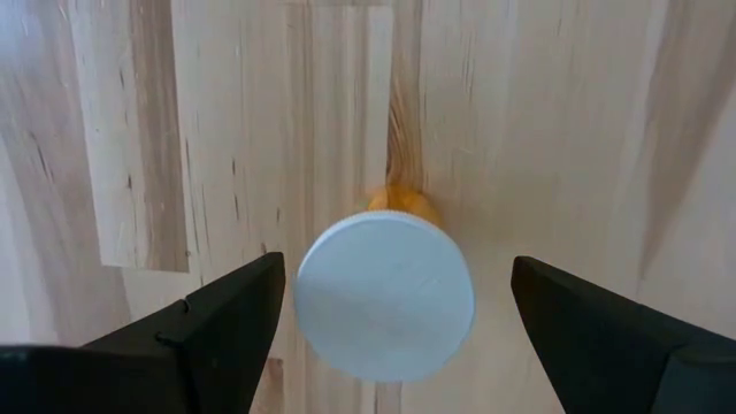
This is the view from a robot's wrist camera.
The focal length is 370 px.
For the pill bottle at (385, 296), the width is 0.045 m.
